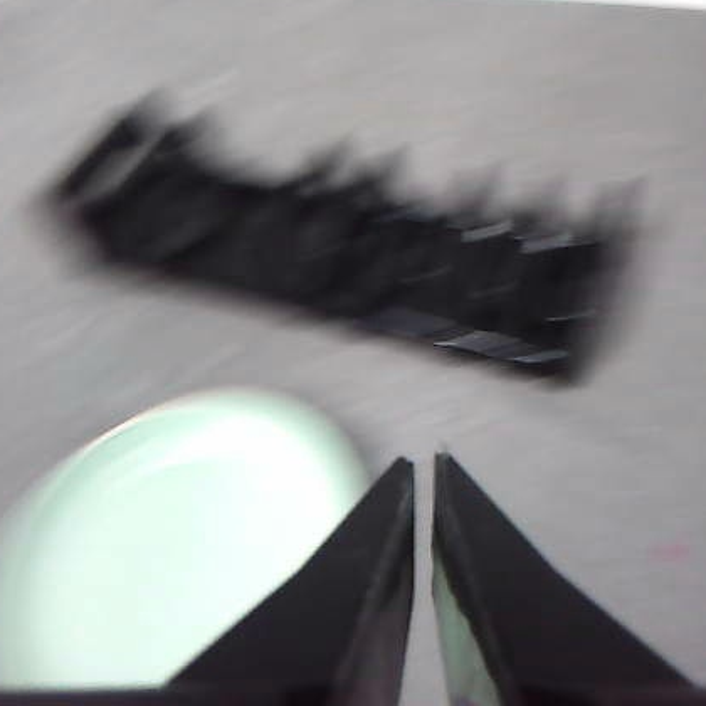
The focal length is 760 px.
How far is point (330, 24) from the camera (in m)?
0.769
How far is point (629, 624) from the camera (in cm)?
39.2
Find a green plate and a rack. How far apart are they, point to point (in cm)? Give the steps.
Green plate: at (163, 545), depth ≈ 43.5 cm
Rack: at (358, 259), depth ≈ 53.6 cm
Difference in the image plane ≈ 19.8 cm
Depth difference = 53.6 − 43.5 = 10.1 cm
Straight-line distance = √(difference in the image plane² + depth difference²) = √(19.8² + 10.1²) = 22.2 cm
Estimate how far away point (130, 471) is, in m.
0.462
